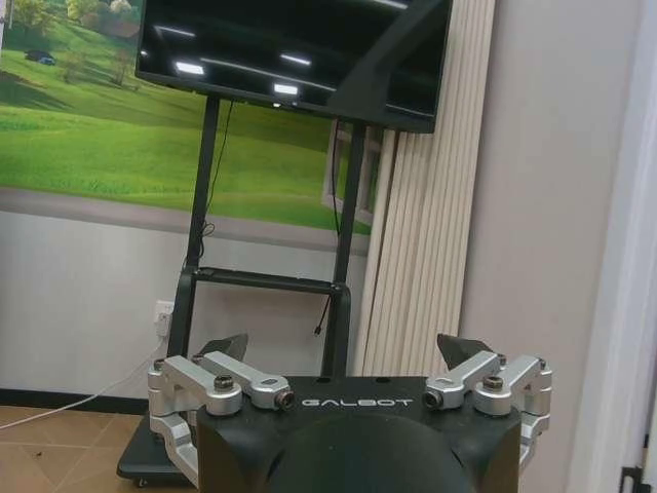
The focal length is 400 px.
Tell me the distance between the camera and pixel (360, 108).
Answer: About 1.32 m.
Tell me the distance between the camera and pixel (25, 71).
Answer: About 1.39 m.
Tell me the distance between the camera and pixel (422, 343).
Answer: About 1.50 m.
Tell me the distance between the camera and pixel (242, 209).
Answer: About 1.52 m.
Tell me the distance between the camera and pixel (493, 299).
Answer: About 1.36 m.
Tell me the distance between the camera and pixel (299, 162).
Answer: About 1.54 m.
Check: pixel (515, 150) nearer than 0.64 m to camera?
Answer: Nope.
